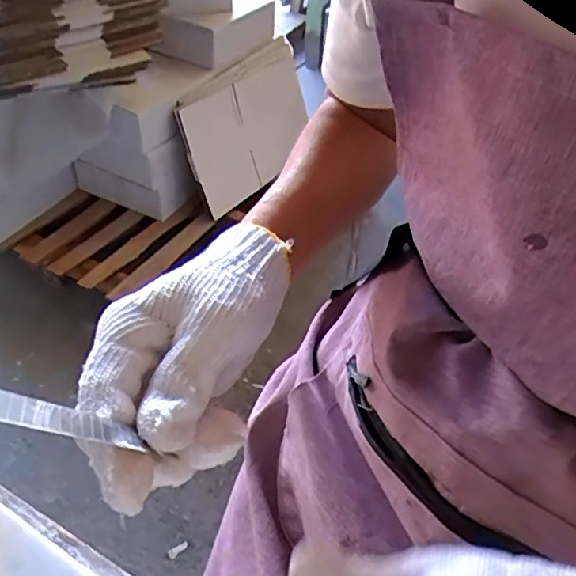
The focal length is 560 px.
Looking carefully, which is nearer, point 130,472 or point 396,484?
point 130,472

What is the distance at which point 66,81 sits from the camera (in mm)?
1120

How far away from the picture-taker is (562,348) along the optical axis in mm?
210

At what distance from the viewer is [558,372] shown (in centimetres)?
21.8

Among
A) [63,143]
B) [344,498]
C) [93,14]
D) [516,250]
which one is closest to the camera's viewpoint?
[516,250]

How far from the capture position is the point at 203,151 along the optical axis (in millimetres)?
1398

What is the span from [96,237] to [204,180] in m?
0.309

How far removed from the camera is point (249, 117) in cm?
150.9

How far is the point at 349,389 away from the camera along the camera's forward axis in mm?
369

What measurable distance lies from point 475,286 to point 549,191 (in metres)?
0.066

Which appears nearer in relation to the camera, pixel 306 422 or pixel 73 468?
pixel 306 422

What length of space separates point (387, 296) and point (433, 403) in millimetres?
91

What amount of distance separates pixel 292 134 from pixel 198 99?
36.8cm

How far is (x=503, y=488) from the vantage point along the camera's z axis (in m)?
0.270

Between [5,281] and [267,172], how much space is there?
0.751 metres

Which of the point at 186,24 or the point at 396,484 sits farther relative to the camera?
the point at 186,24

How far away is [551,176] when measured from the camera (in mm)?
179

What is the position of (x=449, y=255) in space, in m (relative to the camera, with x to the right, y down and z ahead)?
(0.075, -0.015, 0.259)

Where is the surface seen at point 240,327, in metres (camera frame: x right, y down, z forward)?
(-0.021, 0.018, 0.249)

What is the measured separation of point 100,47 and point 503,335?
3.682ft

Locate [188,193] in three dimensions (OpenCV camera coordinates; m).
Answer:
(-0.270, -0.258, 1.519)

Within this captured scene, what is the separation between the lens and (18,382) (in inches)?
50.01

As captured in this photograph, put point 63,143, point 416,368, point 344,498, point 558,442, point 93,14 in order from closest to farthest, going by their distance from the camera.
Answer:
point 558,442, point 416,368, point 344,498, point 93,14, point 63,143
